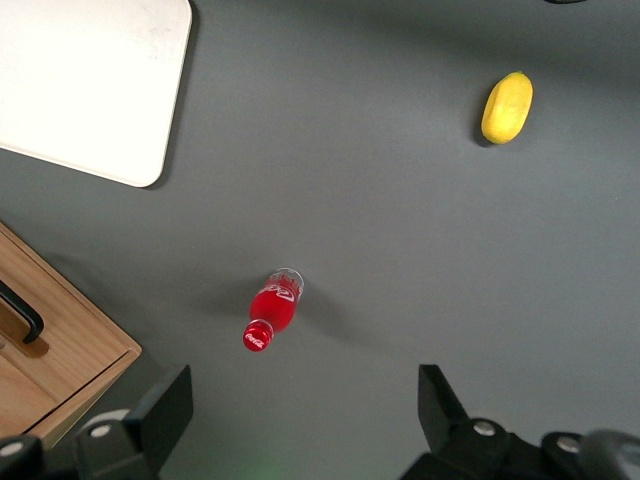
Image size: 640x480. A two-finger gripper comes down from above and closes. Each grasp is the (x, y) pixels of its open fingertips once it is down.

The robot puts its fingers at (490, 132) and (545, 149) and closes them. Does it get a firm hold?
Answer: No

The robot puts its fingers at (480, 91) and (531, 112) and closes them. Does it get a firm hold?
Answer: Yes

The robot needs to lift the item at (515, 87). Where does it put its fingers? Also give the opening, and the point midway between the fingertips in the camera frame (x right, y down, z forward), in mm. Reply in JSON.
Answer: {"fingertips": [[471, 102], [533, 119]], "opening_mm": 86, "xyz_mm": [235, -171, 505]}

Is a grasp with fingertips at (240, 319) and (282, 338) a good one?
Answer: Yes

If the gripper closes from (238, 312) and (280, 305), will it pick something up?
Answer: No

